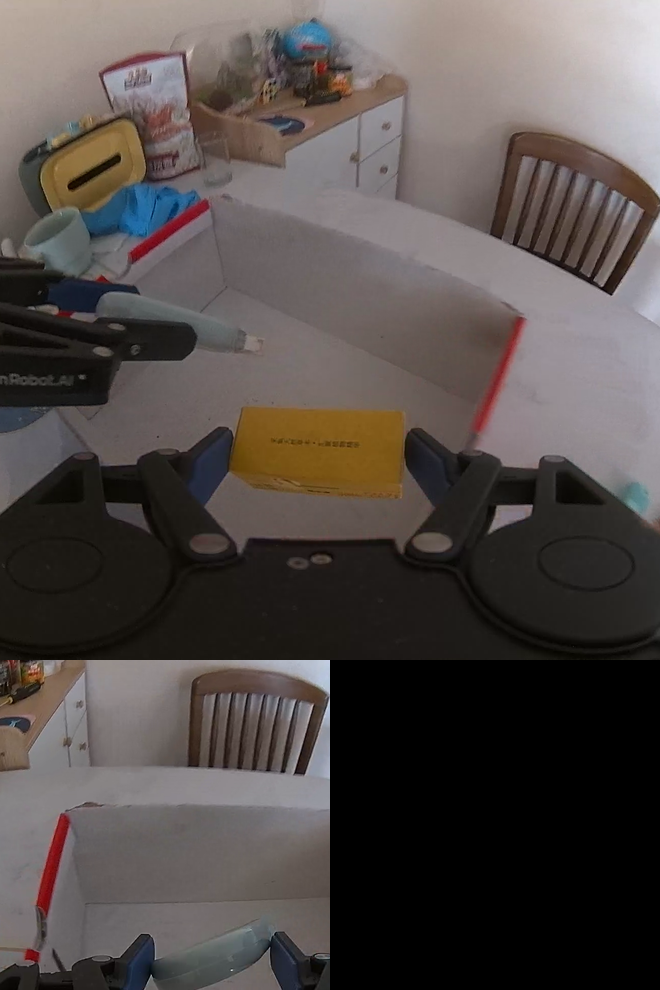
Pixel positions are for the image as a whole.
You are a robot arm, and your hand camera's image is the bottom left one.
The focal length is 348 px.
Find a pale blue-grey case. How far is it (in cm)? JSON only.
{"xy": [214, 959], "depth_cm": 12.5}
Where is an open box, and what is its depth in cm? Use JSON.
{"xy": [215, 858], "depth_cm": 30.3}
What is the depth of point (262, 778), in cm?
52.8
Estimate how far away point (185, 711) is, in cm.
109.5
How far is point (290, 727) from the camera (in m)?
1.116
